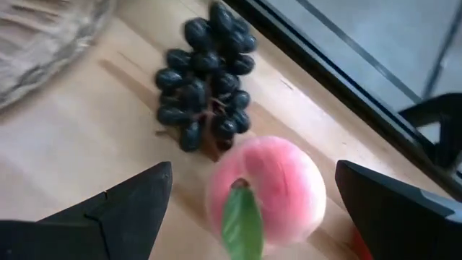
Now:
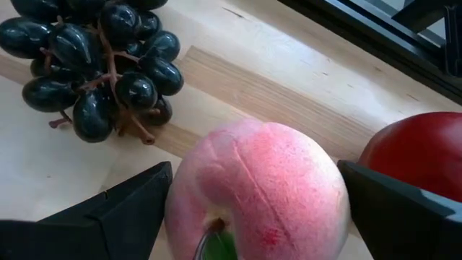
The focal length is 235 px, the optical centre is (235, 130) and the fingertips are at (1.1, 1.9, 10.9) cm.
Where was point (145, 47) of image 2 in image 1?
[230, 98]
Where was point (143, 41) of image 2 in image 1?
[228, 94]
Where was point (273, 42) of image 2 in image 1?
[310, 111]
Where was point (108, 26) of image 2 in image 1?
[216, 84]
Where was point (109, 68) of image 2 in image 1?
[207, 108]
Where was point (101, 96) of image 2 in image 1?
[200, 124]
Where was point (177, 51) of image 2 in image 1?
[247, 105]
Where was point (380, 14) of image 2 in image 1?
[388, 107]
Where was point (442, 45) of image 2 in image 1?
[436, 143]
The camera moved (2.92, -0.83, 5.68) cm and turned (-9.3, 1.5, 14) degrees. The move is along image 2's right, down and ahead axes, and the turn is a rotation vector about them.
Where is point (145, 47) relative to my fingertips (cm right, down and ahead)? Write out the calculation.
Same point in image 1: (230, 98)
Lens distortion: small
Corrected for the turn = (230, 98) rotated by (9.3, -1.5, -14) degrees = (211, 61)
Shift in x = 211 - 145 = 66 px
Pixels from centre = 211 - 235 = -24 px
Depth = (focal length × move right - pixels from centre × move ahead) / shift = (235 × 2.92 - (-24) × 5.68) / 66 = (686.2 - (-136.32)) / 66 = 822.52 / 66 = 12.5 cm
Right of the camera = (x - centre x) × depth / focal length = (145 - 235) × 12.5 / 235 = -4.8 cm
Down from the camera = (y - centre y) × depth / focal length = (47 - 130) × 12.5 / 235 = -4.4 cm
From the fingertips = (right, down, depth) - fingertips = (-4.8, -4.4, 12.5) - (1.1, 1.9, 10.9) = (-5.9, -6.3, 1.6) cm
Between the fingers? no
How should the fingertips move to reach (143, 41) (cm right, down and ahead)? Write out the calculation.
Same point in image 1: (228, 94)
Lens distortion: small
Corrected for the turn = (228, 94) rotated by (9.3, -1.5, -14) degrees = (208, 58)
Shift in x = 208 - 143 = 65 px
Pixels from centre = 208 - 235 = -27 px
Depth = (focal length × move right - pixels from centre × move ahead) / shift = (235 × 2.92 - (-27) × 5.68) / 65 = (686.2 - (-153.36)) / 65 = 839.56 / 65 = 12.9 cm
Right of the camera = (x - centre x) × depth / focal length = (143 - 235) × 12.9 / 235 = -5.1 cm
Down from the camera = (y - centre y) × depth / focal length = (41 - 130) × 12.9 / 235 = -4.9 cm
From the fingertips = (right, down, depth) - fingertips = (-5.1, -4.9, 12.9) - (1.1, 1.9, 10.9) = (-6.2, -6.8, 2.0) cm
Between the fingers? no
